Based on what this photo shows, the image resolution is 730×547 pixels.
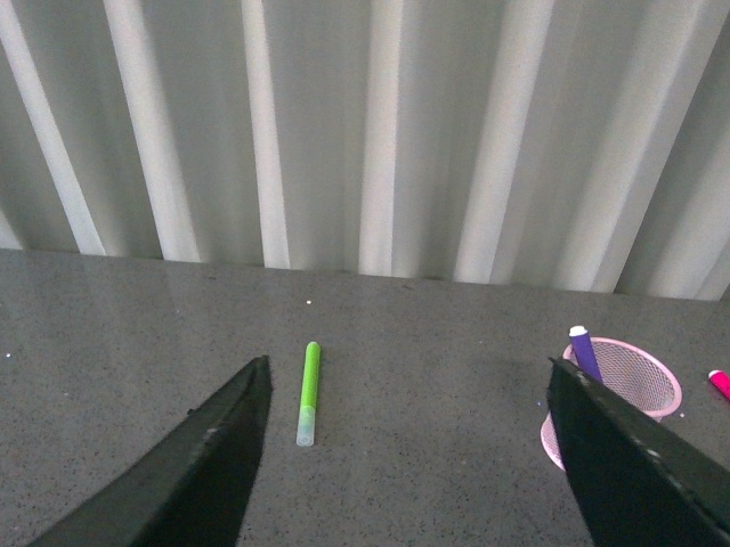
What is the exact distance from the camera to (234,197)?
0.678 m

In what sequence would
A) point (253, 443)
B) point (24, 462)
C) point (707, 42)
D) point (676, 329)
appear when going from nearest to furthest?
point (253, 443), point (24, 462), point (707, 42), point (676, 329)

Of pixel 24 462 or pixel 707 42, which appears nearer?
pixel 24 462

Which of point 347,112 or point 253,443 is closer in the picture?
point 253,443

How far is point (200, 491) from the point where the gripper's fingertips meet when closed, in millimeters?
49

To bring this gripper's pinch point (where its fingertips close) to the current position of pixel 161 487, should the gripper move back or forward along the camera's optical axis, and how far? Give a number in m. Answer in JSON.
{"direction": "back", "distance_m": 0.039}

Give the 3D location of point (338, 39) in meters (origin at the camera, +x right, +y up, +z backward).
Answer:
(-0.032, 0.285, -0.536)

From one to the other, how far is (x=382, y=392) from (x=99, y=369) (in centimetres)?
30.7

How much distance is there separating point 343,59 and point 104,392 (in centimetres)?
46.0

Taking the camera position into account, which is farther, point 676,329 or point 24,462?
point 676,329

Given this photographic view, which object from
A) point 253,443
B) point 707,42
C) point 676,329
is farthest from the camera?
point 676,329

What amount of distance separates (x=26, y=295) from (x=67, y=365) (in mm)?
180

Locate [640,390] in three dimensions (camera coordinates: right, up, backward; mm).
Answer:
(248, -99, -406)

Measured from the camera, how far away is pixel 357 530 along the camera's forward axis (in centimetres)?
35.2

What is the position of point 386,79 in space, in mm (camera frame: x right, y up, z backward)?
(25, 235, -530)

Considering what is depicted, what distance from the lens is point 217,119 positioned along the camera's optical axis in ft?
1.998

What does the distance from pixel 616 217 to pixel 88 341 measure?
0.681m

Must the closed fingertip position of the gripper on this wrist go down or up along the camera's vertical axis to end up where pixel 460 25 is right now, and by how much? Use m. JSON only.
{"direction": "up", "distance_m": 0.312}

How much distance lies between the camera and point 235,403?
0.267 ft

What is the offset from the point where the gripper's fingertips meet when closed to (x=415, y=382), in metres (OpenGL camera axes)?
(0.046, -0.090, -0.394)

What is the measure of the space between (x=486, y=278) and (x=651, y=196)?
0.242 m

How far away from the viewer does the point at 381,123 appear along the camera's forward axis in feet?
1.839

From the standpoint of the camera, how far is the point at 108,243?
26.95 inches

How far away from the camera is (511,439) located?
0.436 m

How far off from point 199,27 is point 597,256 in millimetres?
603

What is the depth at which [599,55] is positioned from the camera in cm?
53.4

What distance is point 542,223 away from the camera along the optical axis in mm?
662
